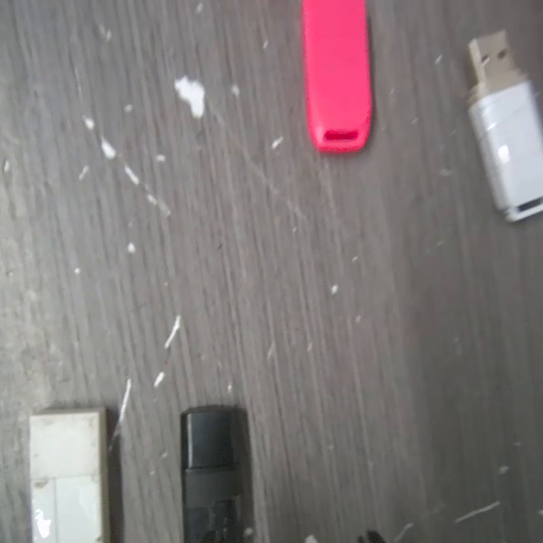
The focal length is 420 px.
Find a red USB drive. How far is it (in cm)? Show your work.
Location: (339, 100)
Opposite edges: (303, 48), (368, 44)
Apparent size = √((368 - 303)² + (48 - 44)²) = 65 px
Physical size ≈ 1.9 cm
Distance = focal length · physical size / apparent size = 420 · 1.9 / 65 = 12.3 cm
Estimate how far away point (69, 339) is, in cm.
11.7
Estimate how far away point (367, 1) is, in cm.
12.9
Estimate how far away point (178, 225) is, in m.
0.12
